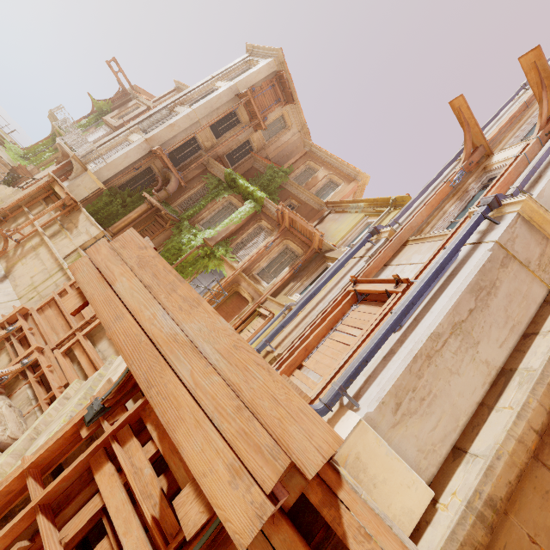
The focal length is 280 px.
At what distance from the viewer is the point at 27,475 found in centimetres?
274

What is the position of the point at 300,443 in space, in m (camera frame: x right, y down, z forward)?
(0.12, 0.80, 1.30)

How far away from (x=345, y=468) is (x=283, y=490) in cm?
186

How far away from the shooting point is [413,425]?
318 cm

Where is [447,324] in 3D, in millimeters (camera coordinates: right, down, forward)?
(2244, 644, 3582)

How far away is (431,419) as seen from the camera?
3229 millimetres

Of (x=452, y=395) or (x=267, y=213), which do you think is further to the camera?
(x=267, y=213)

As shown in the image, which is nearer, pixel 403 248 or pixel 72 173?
pixel 403 248

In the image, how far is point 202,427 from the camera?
1414 mm

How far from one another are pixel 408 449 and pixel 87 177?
777 inches

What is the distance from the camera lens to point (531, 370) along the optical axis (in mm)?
3381

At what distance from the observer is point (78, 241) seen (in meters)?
10.4

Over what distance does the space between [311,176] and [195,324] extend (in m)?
22.1

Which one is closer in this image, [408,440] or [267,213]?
[408,440]

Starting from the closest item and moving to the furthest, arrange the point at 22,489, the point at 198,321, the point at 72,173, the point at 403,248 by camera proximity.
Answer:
1. the point at 198,321
2. the point at 22,489
3. the point at 403,248
4. the point at 72,173

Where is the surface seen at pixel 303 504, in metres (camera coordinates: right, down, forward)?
(0.26, 2.09, 2.50)

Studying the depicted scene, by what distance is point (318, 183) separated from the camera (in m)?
21.2

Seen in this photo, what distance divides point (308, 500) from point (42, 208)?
48.0ft

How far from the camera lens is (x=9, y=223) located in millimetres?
11555

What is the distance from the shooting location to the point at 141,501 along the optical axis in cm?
244

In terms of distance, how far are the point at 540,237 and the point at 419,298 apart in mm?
2226

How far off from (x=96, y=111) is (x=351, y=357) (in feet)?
117

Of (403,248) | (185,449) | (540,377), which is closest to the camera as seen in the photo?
(185,449)
